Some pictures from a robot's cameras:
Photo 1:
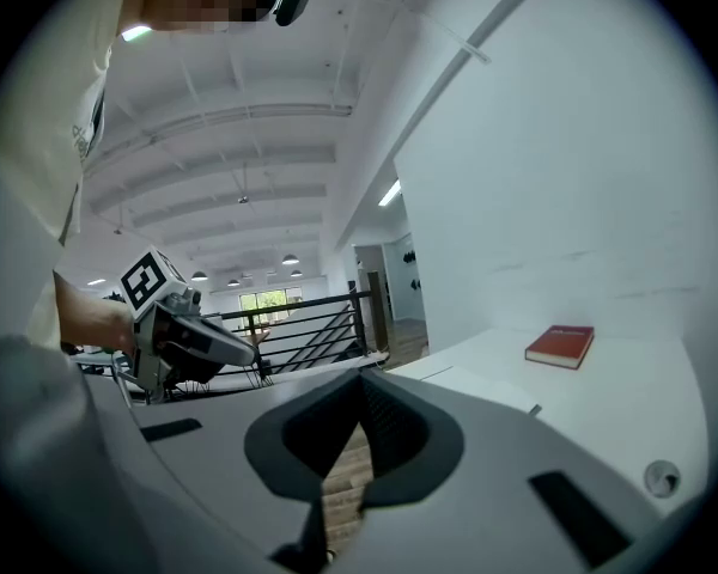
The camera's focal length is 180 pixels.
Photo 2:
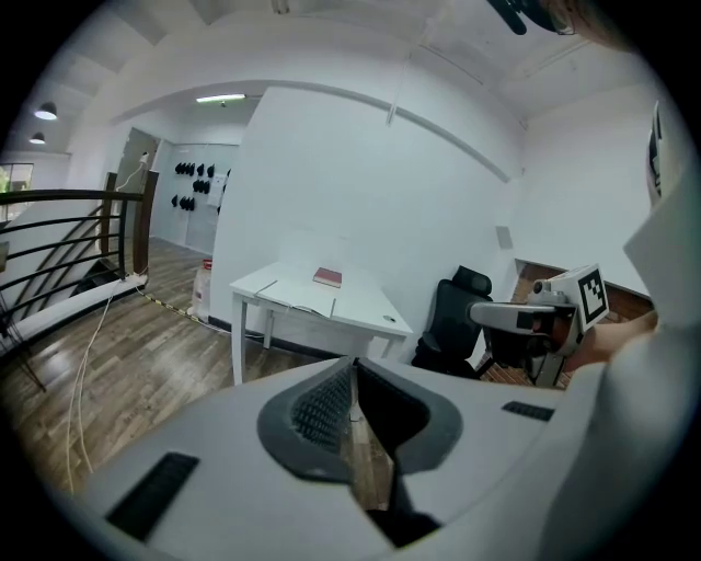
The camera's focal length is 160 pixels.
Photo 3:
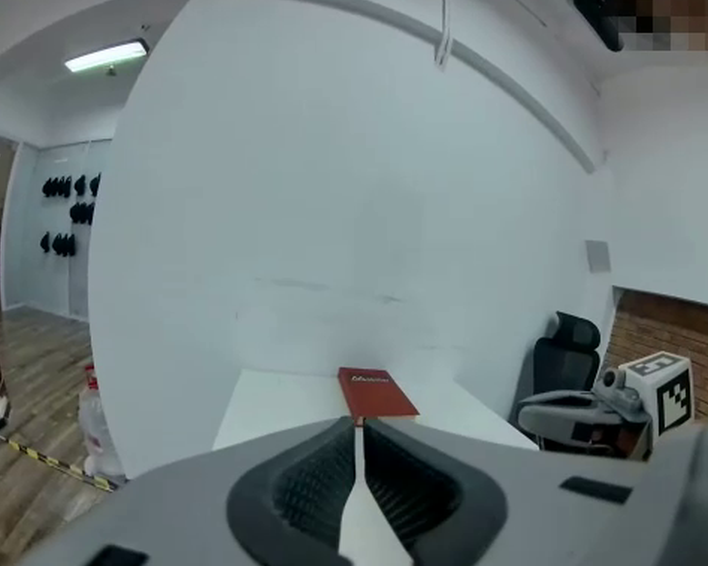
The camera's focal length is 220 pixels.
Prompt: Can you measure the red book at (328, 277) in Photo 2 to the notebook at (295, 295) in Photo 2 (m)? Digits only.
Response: 0.34

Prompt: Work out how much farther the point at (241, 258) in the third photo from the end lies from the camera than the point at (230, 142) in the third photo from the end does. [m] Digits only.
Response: 2.85

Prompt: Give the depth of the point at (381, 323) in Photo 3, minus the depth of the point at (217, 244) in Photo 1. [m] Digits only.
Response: -3.86

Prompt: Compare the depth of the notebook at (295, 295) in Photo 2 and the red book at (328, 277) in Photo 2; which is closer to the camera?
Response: notebook

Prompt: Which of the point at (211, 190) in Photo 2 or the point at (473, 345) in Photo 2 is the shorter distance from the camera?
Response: point at (473, 345) in Photo 2

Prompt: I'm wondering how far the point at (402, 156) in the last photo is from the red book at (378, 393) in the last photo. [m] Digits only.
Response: 0.73

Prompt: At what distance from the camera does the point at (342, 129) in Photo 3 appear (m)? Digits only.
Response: 0.63

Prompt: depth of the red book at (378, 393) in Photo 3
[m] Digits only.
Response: 0.57

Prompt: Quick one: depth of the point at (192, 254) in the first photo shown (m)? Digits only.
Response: 4.34

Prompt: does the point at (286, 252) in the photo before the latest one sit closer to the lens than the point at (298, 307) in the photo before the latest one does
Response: Nope.

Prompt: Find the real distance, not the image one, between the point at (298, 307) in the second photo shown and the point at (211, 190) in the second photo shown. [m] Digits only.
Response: 3.85

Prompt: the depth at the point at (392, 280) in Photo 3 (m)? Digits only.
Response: 0.71

